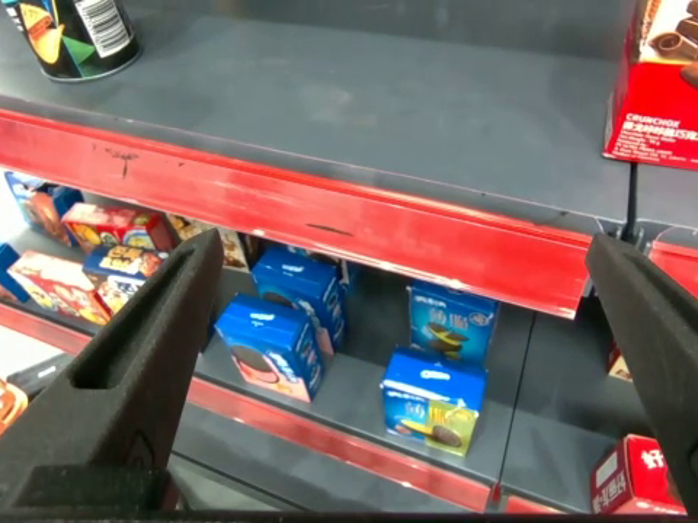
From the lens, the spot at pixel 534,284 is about 22 cm away.
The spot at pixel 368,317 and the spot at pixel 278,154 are 45 cm apart.
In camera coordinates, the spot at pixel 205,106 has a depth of 29 cm.
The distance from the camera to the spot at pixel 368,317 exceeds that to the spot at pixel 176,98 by 38 cm.
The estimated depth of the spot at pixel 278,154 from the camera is 25 cm.
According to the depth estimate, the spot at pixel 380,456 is 59 cm from the camera.
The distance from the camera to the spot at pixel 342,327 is 66 cm.
